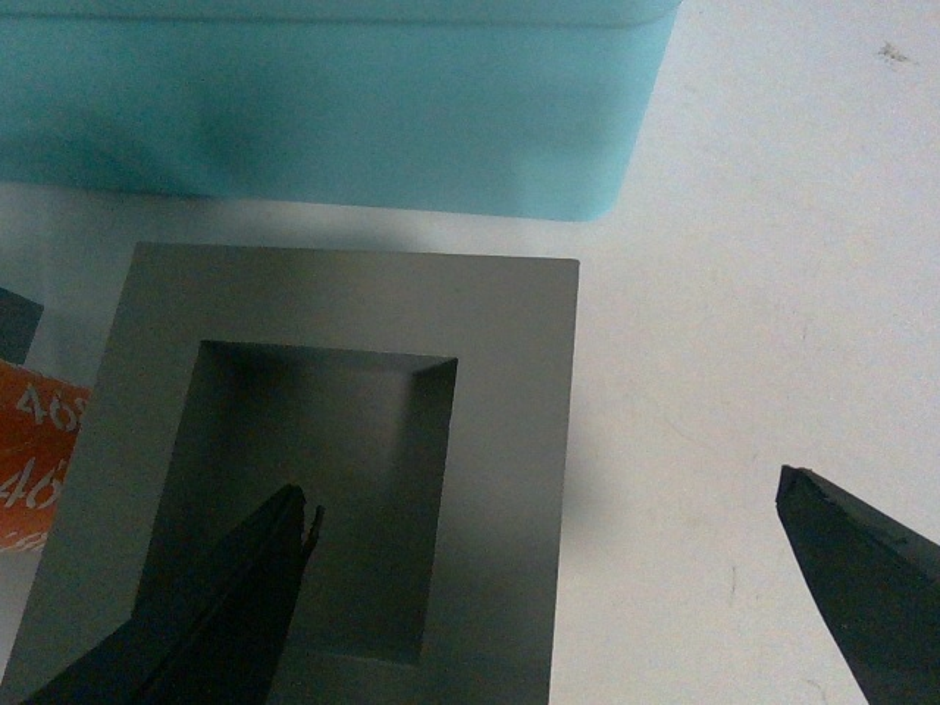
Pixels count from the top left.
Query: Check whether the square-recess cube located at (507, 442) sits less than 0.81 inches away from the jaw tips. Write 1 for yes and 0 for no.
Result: 1
